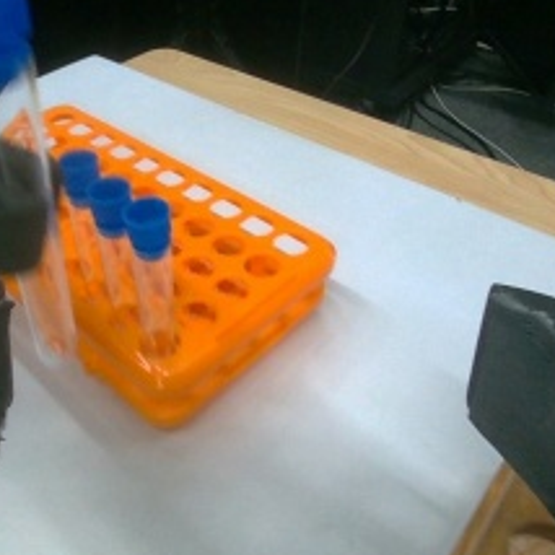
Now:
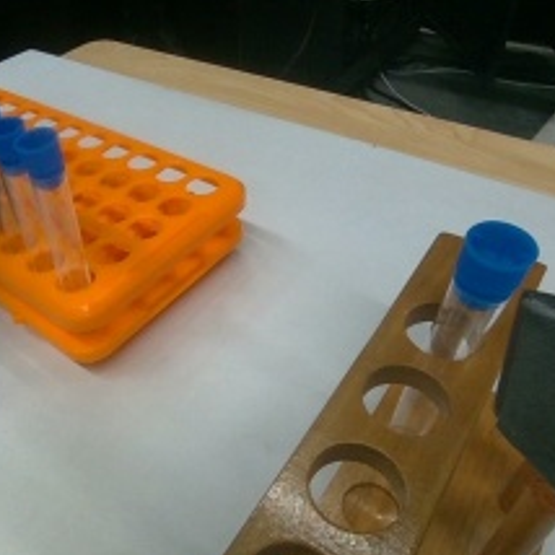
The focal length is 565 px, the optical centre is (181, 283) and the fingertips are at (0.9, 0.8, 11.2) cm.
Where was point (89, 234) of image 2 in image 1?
[171, 287]
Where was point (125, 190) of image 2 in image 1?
[210, 240]
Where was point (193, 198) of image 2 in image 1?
[282, 257]
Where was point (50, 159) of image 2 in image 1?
[160, 235]
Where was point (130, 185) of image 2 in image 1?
[215, 234]
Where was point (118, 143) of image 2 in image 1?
[199, 183]
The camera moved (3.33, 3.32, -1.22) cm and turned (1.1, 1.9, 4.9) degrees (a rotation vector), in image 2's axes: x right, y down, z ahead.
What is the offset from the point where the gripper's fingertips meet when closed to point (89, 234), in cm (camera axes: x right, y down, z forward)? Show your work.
Match in image 1: (171, 287)
Lens distortion: small
Corrected for the turn = (171, 287) rotated by (-1.1, -1.9, -4.9) degrees = (153, 299)
Disparity in y = 299 - 234 = 65 px
Pixels from centre = 299 - 283 = 16 px
Depth = (focal length · move down - pixels from centre · move ahead) / disparity = (565 · 3.32 - 16 · (-1.22)) / 65 = (1875.8 - (-19.52)) / 65 = 1895.32 / 65 = 29.2 cm
Right of the camera = (x - centre x) · depth / focal length = (89 - 181) · 29.2 / 565 = -4.8 cm
Down from the camera = (y - centre y) · depth / focal length = (234 - 283) · 29.2 / 565 = -2.5 cm
Offset = (right, down, depth) - fingertips = (-4.8, -2.5, 29.2) - (0.9, 0.8, 11.2) = (-5.7, -3.3, 18.0) cm
Is that point where the fingertips would close? no
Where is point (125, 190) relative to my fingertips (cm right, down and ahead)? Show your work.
Match in image 1: (210, 240)
Lens distortion: small
Corrected for the turn = (210, 240) rotated by (-1.1, -1.9, -4.9) degrees = (188, 249)
Disparity in x = 188 - 125 = 63 px
Pixels from centre = 188 - 181 = 7 px
Depth = (focal length · move right - pixels from centre · move ahead) / disparity = (565 · 3.33 - 7 · (-1.22)) / 63 = (1881.45 - (-8.54)) / 63 = 1889.99 / 63 = 30.0 cm
Right of the camera = (x - centre x) · depth / focal length = (125 - 181) · 30.0 / 565 = -3.0 cm
Down from the camera = (y - centre y) · depth / focal length = (190 - 283) · 30.0 / 565 = -4.9 cm
Offset = (right, down, depth) - fingertips = (-3.0, -4.9, 30.0) - (0.9, 0.8, 11.2) = (-3.9, -5.7, 18.8) cm
Is that point where the fingertips would close? no
